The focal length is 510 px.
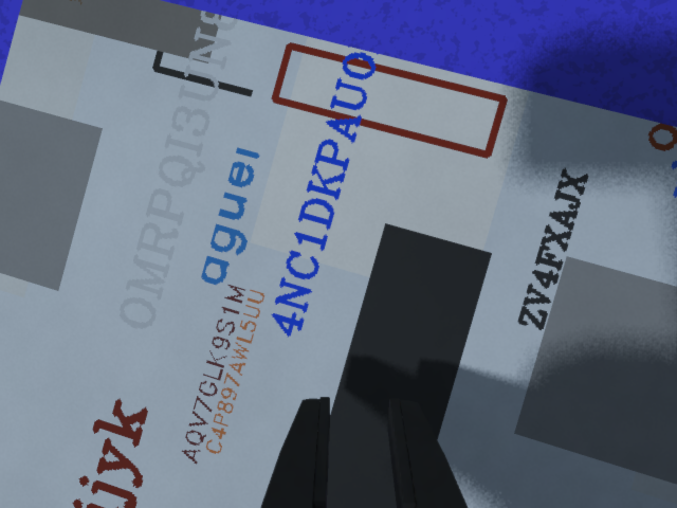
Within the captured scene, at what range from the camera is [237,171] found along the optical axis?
0.434ft

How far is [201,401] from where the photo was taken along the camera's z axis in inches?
5.24

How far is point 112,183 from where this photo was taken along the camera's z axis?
0.136m

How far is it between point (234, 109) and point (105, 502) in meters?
0.110

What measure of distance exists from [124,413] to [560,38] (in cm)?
15.2

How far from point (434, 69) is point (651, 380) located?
0.303 feet

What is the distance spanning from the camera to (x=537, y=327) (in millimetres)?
125

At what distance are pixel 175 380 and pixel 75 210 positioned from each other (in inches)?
2.09

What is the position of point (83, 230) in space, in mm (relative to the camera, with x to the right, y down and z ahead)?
(-69, -6, 137)

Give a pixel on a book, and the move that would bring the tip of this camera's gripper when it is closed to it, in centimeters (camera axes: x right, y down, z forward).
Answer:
(318, 269), offset (-1.0, -3.0, 2.0)

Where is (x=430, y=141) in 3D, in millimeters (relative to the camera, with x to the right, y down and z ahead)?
(23, -28, 127)

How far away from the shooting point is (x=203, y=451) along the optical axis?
0.133 metres

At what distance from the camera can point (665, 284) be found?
4.79 inches

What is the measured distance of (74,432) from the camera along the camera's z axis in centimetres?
13.7

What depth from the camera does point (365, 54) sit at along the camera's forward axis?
12.9 cm
